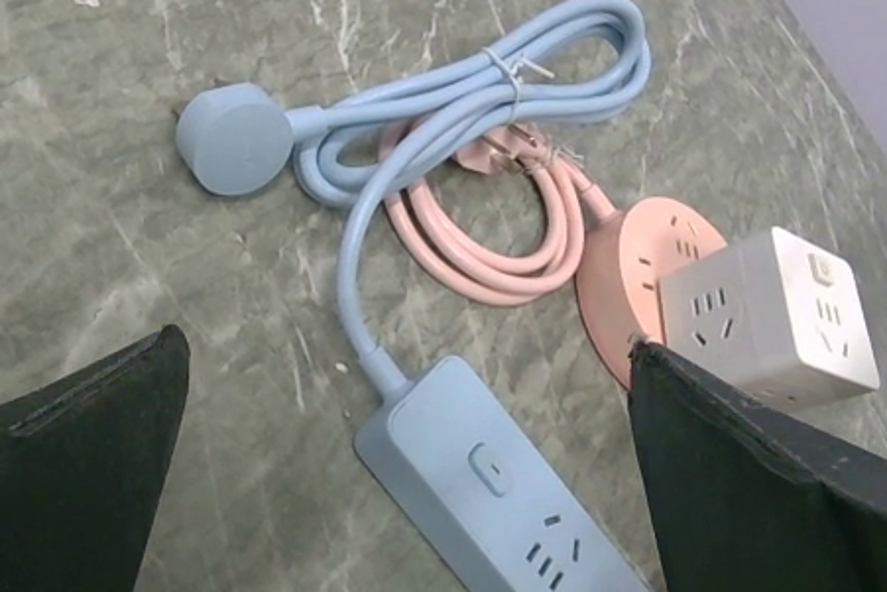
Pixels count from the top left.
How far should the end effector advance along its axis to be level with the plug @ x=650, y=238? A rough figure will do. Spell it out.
sixteen centimetres
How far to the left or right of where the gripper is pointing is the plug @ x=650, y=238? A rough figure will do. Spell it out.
right: ten centimetres
